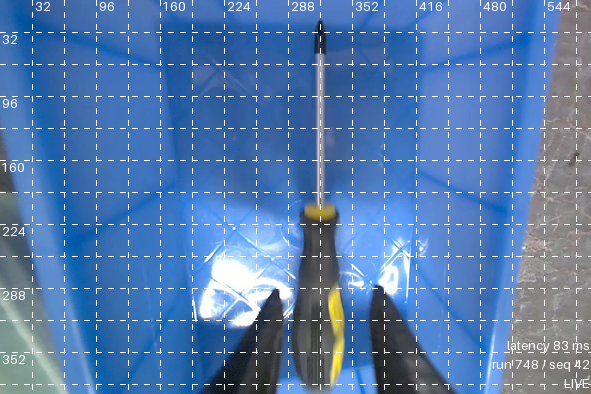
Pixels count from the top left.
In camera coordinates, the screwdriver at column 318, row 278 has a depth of 104 millimetres.
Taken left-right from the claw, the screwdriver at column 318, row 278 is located 2 millimetres to the left.
